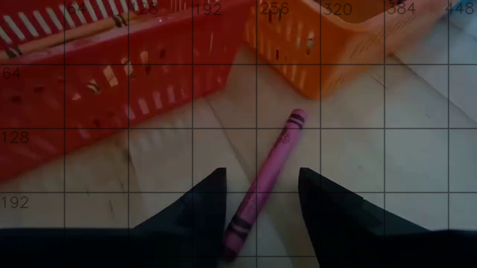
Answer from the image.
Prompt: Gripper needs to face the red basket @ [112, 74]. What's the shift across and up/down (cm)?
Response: Left by 6.1 centimeters and up by 4.5 centimeters

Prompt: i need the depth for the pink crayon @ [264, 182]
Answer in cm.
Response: ~10.3 centimeters

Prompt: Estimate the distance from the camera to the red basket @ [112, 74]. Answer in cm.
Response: ~9.3 centimeters

